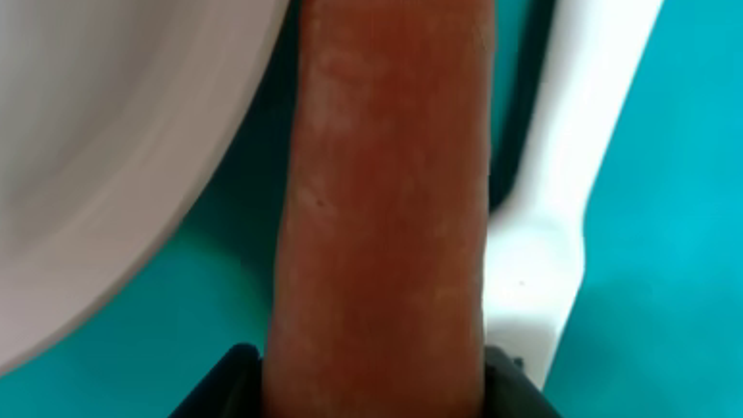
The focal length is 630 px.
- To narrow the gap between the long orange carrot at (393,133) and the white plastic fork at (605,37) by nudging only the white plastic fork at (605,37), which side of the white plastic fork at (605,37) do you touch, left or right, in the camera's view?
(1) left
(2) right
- (2) right
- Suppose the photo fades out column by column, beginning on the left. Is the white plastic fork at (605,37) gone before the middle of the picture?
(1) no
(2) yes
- (1) no
